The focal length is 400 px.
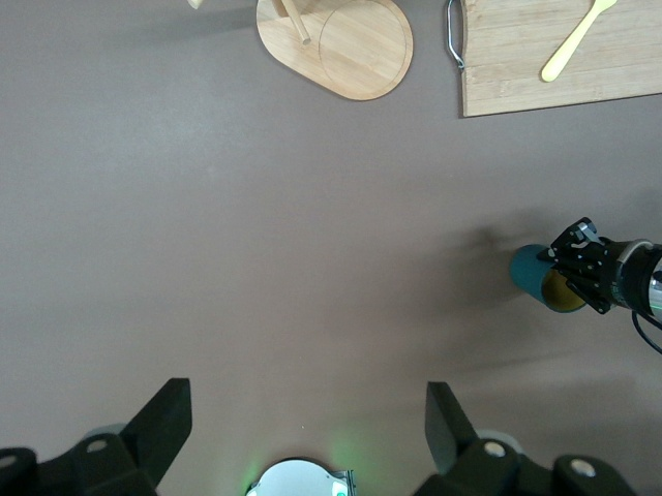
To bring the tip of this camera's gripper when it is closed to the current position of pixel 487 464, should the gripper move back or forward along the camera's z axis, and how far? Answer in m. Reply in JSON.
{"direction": "back", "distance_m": 0.066}

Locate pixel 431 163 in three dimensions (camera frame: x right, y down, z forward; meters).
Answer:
(0.145, -0.132, 0.596)

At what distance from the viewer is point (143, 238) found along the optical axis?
24.22 inches

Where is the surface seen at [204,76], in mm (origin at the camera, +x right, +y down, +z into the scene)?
(-182, -247, 560)

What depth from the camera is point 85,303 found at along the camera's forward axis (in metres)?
0.641

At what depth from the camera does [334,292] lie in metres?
0.644

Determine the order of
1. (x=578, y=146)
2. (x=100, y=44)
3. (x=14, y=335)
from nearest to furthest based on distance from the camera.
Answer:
(x=100, y=44), (x=578, y=146), (x=14, y=335)

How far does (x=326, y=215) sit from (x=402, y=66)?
0.236 meters

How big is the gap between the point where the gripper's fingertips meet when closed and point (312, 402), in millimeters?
568

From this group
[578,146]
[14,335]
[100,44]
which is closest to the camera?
[100,44]

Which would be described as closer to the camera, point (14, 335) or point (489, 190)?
point (489, 190)

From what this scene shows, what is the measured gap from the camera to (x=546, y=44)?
1.776 ft

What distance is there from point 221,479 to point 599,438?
2.285 ft

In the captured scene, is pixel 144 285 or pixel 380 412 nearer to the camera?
pixel 144 285

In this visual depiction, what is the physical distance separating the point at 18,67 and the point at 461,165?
64.2cm

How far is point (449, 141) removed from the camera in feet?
1.929

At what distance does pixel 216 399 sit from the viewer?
2.266 ft

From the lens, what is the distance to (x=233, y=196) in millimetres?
602

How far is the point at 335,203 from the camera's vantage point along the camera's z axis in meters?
0.608

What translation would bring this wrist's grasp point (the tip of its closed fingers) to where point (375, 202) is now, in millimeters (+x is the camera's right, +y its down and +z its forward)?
(74, -139, 445)

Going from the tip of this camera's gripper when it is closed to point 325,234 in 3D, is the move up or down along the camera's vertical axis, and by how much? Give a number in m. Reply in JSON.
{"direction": "up", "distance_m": 0.091}

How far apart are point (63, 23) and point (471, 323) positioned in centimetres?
74.2

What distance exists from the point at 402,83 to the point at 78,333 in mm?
645

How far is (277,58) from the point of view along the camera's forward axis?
21.54 inches

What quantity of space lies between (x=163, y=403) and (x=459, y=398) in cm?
66.4

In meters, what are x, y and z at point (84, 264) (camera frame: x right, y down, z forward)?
(-0.392, 0.018, 0.624)
